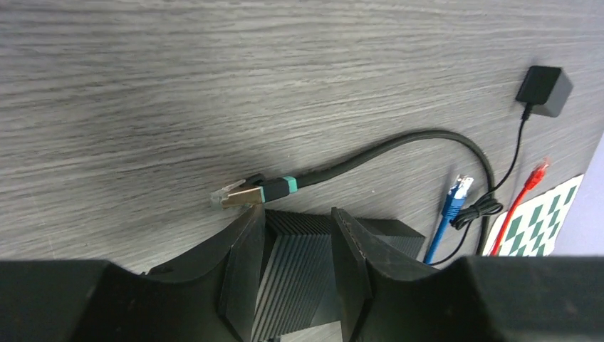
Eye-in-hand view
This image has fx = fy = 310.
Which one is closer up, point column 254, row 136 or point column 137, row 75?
point column 137, row 75
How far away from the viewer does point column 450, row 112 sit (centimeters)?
23.9
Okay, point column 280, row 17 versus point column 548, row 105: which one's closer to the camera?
point column 280, row 17
